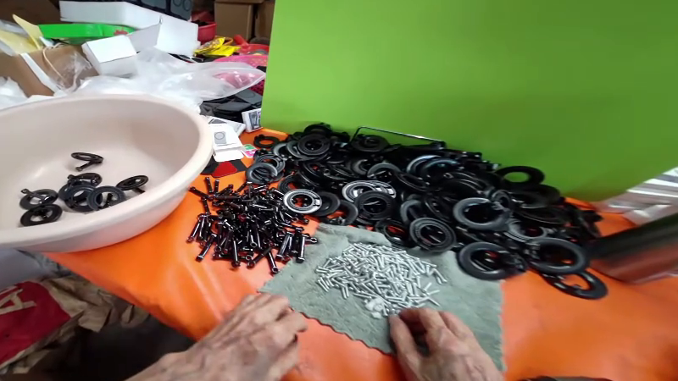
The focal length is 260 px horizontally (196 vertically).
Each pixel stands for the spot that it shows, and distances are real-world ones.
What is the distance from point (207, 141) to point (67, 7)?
80.9cm

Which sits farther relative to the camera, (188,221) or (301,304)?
(188,221)

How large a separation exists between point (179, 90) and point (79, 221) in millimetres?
412

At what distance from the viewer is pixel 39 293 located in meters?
0.402

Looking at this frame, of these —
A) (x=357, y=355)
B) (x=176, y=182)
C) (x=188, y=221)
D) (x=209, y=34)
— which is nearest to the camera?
(x=176, y=182)

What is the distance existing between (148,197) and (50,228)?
9.6cm

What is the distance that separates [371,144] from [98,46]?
605mm

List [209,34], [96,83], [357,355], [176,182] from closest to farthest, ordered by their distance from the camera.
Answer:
[176,182], [357,355], [96,83], [209,34]

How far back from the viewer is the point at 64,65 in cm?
39.1

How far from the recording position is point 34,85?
369mm

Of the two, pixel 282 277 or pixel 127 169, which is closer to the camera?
pixel 282 277

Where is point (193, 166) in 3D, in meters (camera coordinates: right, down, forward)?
(-0.159, -0.036, 0.276)

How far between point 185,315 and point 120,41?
0.674m

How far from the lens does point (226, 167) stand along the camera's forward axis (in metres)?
0.483

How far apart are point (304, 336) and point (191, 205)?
0.902 ft

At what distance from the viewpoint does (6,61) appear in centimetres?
31.7

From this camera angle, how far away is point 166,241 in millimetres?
323

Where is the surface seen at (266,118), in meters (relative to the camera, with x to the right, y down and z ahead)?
(-0.152, -0.218, 0.591)

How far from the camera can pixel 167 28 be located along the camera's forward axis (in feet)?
2.126

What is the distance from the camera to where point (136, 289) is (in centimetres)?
26.7

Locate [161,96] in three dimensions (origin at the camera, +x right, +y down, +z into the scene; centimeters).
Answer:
(-32.4, -24.7, 42.6)

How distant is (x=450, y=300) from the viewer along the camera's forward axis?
410 millimetres

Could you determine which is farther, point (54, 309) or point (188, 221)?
point (54, 309)
